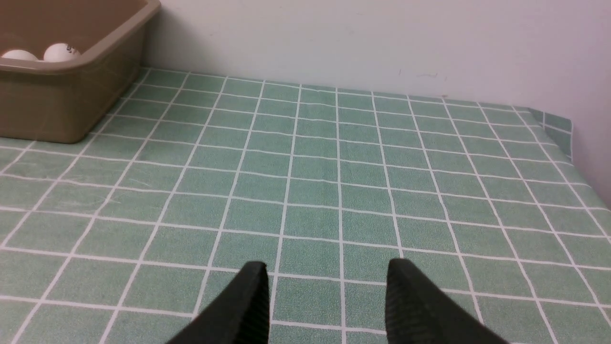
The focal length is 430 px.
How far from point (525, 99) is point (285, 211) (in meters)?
0.42

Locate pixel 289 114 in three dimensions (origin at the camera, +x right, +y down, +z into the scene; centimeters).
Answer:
(-3.0, -7.8, 51.4)

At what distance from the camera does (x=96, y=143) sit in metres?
0.42

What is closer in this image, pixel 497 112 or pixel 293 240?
pixel 293 240

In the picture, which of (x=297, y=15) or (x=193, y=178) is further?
(x=297, y=15)

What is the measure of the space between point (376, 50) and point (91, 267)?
420 mm

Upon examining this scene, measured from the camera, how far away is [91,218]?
0.33 metres

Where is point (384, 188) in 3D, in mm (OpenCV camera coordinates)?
(67, 8, 413)

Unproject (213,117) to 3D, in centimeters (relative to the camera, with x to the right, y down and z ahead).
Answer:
(-11.3, -7.0, 48.6)

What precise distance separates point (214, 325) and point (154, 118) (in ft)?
1.40

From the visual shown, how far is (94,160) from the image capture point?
395mm

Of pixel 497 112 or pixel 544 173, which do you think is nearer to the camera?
pixel 544 173

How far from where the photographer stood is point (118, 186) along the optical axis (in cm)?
37.0

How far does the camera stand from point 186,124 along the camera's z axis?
46.7 cm

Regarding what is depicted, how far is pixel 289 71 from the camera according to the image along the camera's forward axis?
57.8cm

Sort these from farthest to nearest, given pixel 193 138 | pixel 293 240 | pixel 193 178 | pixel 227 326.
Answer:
pixel 193 138 → pixel 193 178 → pixel 293 240 → pixel 227 326

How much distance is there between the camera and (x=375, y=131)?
0.50 m

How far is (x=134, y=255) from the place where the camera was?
0.31 metres

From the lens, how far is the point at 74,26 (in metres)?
0.52

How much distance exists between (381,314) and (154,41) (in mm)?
450

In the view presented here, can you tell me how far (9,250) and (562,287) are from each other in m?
0.40

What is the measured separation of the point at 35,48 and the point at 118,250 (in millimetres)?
364

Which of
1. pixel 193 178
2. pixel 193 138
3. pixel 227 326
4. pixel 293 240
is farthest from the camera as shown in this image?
pixel 193 138
